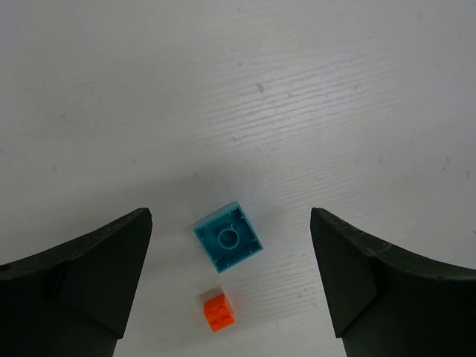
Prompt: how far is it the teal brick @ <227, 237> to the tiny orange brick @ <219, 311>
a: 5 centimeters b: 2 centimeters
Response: a

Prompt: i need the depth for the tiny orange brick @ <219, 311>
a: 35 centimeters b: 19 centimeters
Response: b

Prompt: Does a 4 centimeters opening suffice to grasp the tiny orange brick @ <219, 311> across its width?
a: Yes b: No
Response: a

